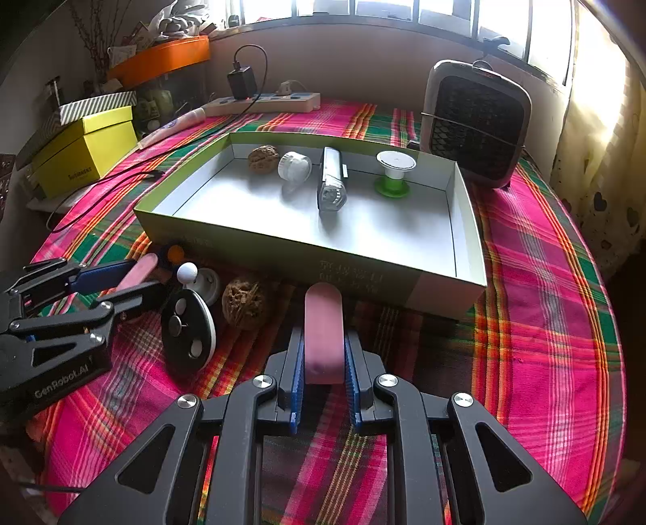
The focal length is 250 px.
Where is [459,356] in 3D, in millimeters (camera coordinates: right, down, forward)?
(78, 49, 119)

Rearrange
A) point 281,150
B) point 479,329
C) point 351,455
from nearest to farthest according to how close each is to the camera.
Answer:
point 351,455, point 479,329, point 281,150

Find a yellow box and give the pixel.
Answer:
(84, 155)

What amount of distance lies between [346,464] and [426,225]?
17.3cm

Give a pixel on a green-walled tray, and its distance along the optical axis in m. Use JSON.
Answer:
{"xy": [282, 252], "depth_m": 0.130}

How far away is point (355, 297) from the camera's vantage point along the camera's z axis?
142 millimetres

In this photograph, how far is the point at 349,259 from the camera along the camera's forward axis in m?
0.119

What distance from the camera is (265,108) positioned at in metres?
0.386

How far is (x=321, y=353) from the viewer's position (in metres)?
0.102

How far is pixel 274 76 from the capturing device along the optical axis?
1.515 ft

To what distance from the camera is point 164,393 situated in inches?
4.13

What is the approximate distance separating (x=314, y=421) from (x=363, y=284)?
0.244 feet

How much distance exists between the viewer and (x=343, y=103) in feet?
1.412

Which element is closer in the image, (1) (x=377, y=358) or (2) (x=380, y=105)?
(1) (x=377, y=358)

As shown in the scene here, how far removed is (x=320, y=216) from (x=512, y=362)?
17.2 centimetres

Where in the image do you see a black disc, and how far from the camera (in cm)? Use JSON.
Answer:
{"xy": [187, 325], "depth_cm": 11.2}

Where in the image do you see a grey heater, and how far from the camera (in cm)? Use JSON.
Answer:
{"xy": [476, 121], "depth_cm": 17.8}

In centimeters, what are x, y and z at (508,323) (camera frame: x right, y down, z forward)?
(12.4, 3.5, 12.9)

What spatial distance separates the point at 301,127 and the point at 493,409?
38.4 cm

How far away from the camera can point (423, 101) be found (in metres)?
0.425

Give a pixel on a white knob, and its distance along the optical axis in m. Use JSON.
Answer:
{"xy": [187, 272], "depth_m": 0.119}

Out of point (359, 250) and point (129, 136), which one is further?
point (129, 136)
